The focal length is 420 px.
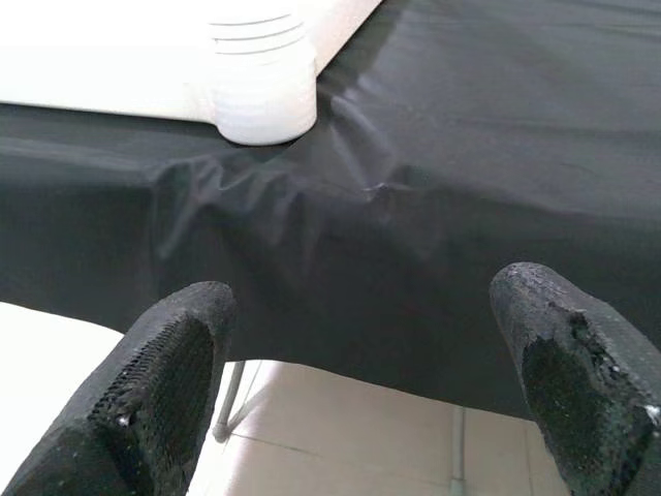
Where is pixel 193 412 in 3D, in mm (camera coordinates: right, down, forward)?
(-24, 30, 74)

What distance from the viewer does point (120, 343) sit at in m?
0.071

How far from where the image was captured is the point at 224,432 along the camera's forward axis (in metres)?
0.887

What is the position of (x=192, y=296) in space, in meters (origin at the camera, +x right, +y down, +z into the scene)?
(-0.028, 0.011, 0.086)

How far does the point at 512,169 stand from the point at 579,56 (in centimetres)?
20.3

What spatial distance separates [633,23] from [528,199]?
353 mm

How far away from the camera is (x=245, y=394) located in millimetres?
956

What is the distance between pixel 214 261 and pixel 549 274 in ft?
0.615

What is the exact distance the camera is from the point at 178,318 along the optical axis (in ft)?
0.248

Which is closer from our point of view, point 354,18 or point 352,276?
point 352,276

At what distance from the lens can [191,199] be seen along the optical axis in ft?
0.744

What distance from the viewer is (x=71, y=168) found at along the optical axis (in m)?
0.239

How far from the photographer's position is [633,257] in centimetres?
18.4

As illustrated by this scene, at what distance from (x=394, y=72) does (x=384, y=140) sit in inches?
4.24

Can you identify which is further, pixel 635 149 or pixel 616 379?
pixel 635 149

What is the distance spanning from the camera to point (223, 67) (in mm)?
216

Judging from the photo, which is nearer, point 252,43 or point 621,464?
point 621,464

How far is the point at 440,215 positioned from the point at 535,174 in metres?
0.057

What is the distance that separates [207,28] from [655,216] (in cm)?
22.4

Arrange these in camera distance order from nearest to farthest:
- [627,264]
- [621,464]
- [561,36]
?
[621,464] < [627,264] < [561,36]

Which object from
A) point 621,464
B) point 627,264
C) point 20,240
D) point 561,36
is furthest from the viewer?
point 561,36

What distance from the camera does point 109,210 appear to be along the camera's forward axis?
240 mm

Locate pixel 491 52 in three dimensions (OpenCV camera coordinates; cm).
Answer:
(13.6, -16.2, 35.3)
